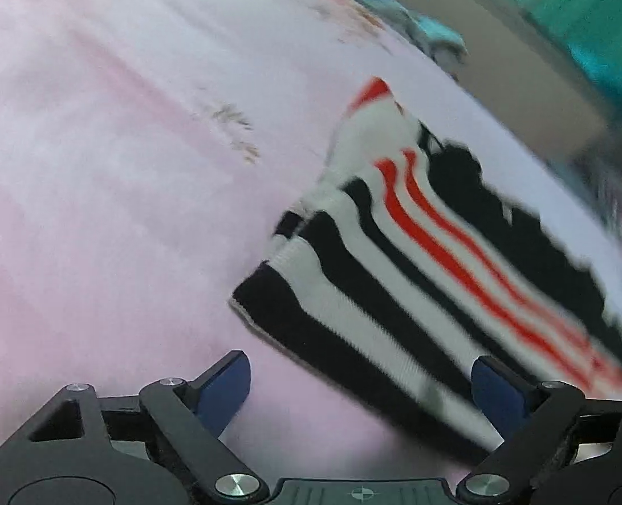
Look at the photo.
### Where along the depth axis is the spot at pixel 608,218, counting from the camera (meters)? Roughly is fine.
About 1.09 m

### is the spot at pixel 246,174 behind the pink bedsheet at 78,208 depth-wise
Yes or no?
Yes

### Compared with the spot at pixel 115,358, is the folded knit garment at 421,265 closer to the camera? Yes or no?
No

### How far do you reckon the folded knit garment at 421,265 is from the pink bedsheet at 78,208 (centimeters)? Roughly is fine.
About 17 cm

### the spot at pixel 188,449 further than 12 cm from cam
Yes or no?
No

